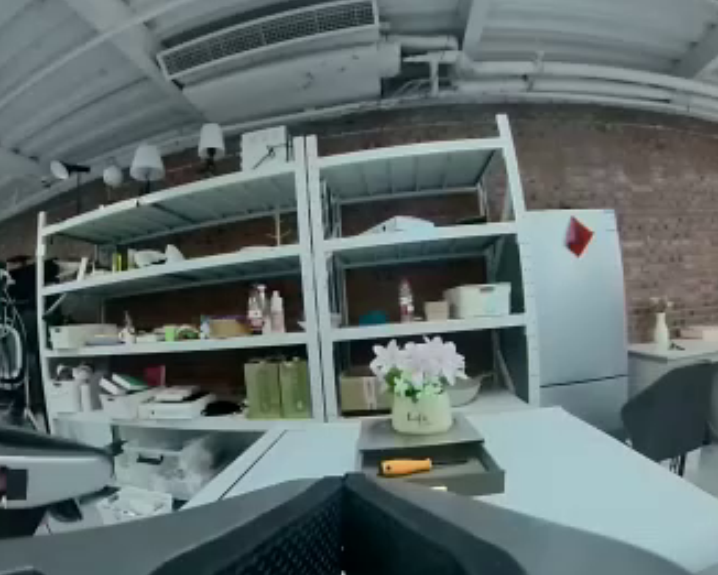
### how far apart the point at (578, 148) and the screwdriver at (401, 465)
(in metres)
2.54 metres

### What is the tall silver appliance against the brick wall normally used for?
Keeping food and drinks cold

### Checking: how far is the point at (366, 243) from my camera right now? (in metres)
1.53 metres

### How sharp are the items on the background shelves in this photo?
The items on the shelves look soft and slightly blurry, with little fine detail.

### Range to the screwdriver at (401, 465)? (in metres)
0.53 metres

### So how far away from us is the point at (501, 42) in this picture? (in metres)
1.97 metres

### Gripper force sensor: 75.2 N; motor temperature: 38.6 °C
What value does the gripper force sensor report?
75.2 N

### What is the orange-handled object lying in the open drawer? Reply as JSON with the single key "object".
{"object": "screwdriver"}

